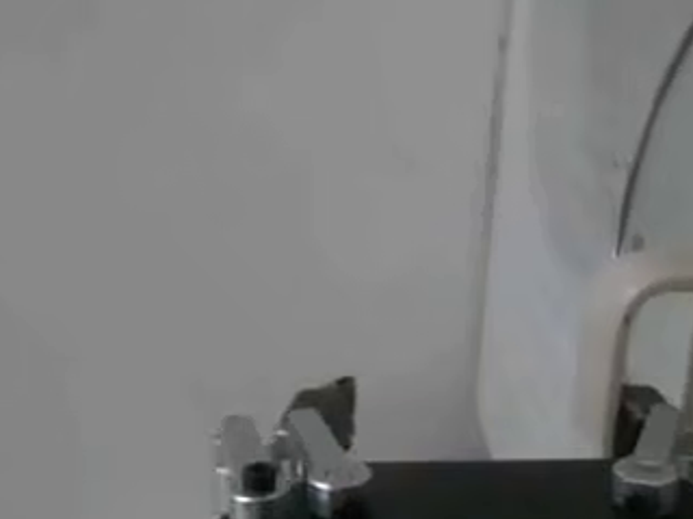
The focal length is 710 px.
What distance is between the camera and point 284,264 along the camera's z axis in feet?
2.11

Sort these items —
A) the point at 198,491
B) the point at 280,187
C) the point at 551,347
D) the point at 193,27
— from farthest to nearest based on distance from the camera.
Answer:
the point at 198,491, the point at 280,187, the point at 193,27, the point at 551,347

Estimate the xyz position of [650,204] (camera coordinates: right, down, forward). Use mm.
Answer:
(132, -24, 294)

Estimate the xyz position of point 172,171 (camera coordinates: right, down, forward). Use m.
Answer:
(-0.144, -0.074, 0.617)

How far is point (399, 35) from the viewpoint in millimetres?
575

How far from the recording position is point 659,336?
28.1 centimetres

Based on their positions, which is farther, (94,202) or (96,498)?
(96,498)

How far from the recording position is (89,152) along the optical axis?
0.61 meters

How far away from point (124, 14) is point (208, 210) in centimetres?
17.0

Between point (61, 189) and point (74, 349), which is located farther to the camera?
point (74, 349)

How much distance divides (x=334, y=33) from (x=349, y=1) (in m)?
0.03

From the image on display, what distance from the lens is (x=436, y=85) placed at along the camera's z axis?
1.930 feet

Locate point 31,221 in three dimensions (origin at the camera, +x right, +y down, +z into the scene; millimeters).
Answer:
(-263, -33, 634)

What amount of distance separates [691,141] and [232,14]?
1.356 feet

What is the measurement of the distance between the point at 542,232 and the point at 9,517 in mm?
590

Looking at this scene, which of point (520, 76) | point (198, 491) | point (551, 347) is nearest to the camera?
point (551, 347)

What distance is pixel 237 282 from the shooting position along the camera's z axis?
64.9cm

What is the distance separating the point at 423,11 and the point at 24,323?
439 mm

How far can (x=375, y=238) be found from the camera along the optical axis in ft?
2.08

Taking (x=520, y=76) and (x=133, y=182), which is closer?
(x=520, y=76)

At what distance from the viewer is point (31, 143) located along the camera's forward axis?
2.007 feet

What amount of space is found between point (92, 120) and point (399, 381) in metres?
0.35

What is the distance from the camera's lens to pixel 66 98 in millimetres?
598
